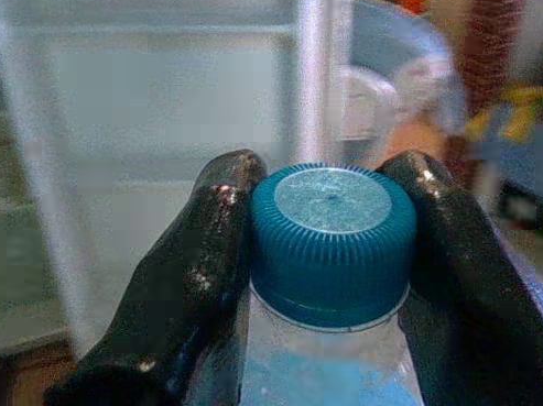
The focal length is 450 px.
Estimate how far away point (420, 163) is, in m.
0.09
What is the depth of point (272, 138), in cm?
61.1
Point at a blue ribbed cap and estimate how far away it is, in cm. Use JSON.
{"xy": [334, 229], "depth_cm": 7.1}
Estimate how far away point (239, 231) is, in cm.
7.0
